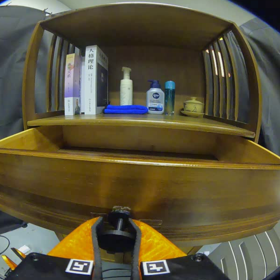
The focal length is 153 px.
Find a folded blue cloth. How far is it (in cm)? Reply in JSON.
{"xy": [125, 109], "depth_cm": 44.6}
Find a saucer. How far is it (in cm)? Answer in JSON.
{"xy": [192, 114], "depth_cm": 47.2}
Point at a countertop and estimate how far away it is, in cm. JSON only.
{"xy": [139, 121], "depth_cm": 28.2}
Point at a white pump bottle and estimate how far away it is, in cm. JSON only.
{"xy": [125, 86], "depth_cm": 46.7}
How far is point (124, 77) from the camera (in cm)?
46.9
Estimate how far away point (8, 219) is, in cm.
81.2
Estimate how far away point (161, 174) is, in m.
0.126
